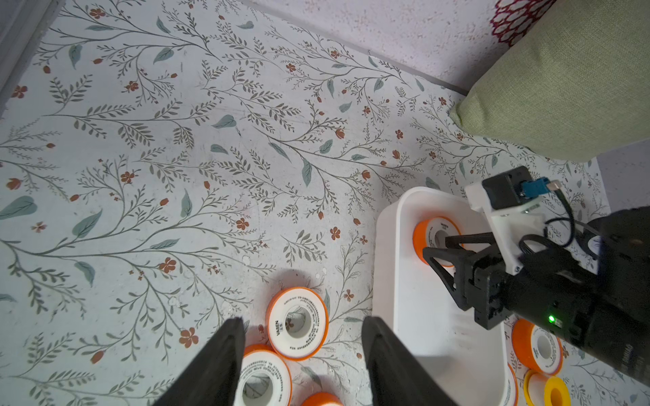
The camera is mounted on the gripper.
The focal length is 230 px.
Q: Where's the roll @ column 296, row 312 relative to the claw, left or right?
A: left
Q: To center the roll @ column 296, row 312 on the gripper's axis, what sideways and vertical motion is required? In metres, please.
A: left by 0.015m; down by 0.143m
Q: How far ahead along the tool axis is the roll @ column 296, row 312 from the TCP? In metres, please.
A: 0.122m
